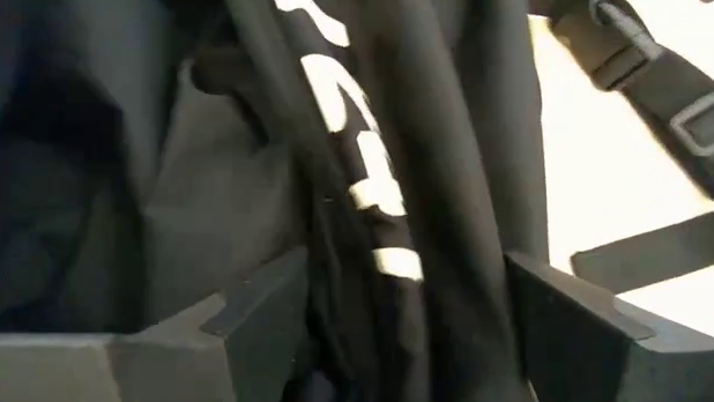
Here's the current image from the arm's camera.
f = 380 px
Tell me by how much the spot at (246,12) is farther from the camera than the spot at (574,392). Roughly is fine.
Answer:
Roughly 0.05 m.
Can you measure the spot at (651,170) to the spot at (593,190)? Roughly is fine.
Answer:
Around 0.04 m.
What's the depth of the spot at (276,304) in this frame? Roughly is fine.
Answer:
0.08 m, roughly.
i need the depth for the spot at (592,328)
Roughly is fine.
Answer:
The camera is 0.06 m from the spot at (592,328).
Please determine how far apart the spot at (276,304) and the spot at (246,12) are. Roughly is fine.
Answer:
The distance is about 0.09 m.
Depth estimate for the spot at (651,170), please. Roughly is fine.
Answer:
0.19 m from the camera.
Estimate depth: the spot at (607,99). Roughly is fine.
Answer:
Looks like 0.20 m.
